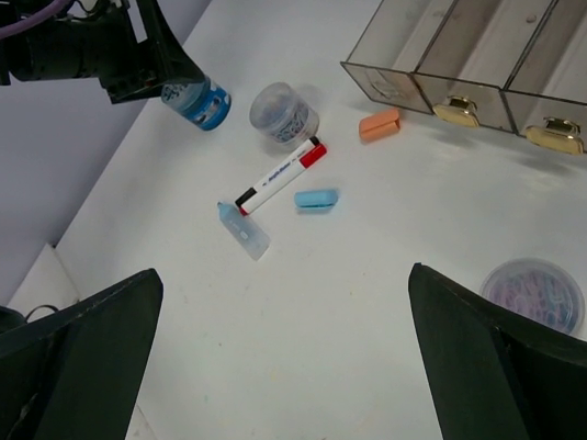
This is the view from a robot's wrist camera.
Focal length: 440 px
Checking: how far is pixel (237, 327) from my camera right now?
around 0.451 metres
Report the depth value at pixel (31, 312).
around 0.708 metres
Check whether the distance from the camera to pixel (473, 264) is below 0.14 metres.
no
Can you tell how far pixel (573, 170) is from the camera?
around 0.319 metres
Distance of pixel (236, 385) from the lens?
around 0.426 metres
